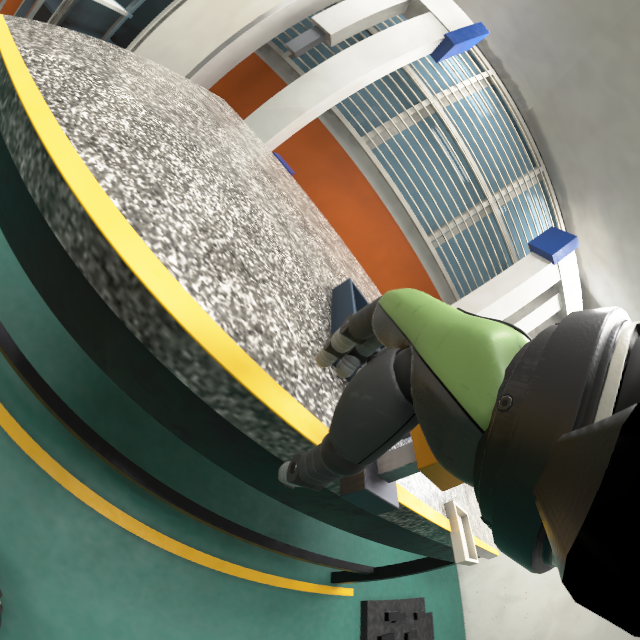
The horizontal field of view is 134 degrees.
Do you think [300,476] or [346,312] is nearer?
[300,476]

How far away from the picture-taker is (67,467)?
48.4 centimetres

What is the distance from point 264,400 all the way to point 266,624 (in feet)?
4.048

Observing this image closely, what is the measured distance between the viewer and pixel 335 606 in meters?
0.868

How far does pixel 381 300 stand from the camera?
0.133 meters

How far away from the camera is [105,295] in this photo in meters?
0.167

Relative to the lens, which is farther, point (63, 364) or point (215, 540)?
point (215, 540)

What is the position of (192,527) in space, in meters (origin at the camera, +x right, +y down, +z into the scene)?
(-0.461, 0.750, 0.716)

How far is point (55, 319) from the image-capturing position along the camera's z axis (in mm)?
667

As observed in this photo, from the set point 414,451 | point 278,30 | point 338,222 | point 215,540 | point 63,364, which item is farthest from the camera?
point 338,222

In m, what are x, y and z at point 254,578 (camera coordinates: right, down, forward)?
(-0.261, 1.032, 0.726)

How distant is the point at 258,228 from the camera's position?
1.299ft

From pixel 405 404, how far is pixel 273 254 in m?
0.345

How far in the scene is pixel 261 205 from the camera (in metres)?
0.471

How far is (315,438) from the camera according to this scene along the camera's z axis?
0.227 m

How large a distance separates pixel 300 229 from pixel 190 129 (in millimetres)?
337

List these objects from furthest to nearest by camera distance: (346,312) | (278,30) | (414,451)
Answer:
(278,30) > (346,312) > (414,451)

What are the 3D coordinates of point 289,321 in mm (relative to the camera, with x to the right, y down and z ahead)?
(-36, 2, 320)

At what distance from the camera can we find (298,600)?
0.777m

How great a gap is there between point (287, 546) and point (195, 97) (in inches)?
56.06

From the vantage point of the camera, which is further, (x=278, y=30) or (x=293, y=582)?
(x=278, y=30)

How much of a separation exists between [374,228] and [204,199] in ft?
8.953

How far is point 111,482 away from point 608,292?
466.7cm
